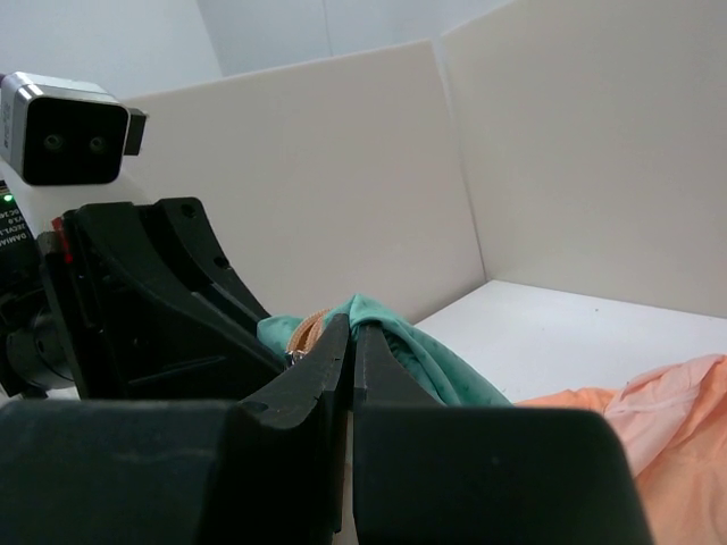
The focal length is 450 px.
[INFO] the fabric located at (440, 371) sideways distance from gripper: right: 2.7 cm
[INFO] distance camera to the fabric located at (440, 371): 14.1 cm
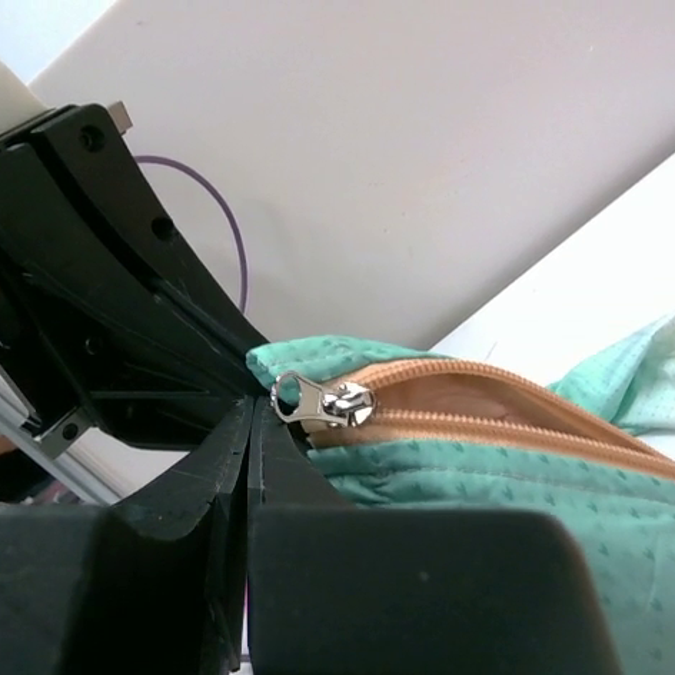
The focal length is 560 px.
[INFO] the fabric located at (647, 532) sideways distance from gripper: right: 8.4 cm
[INFO] distance camera to the fabric located at (647, 532): 11.7 cm
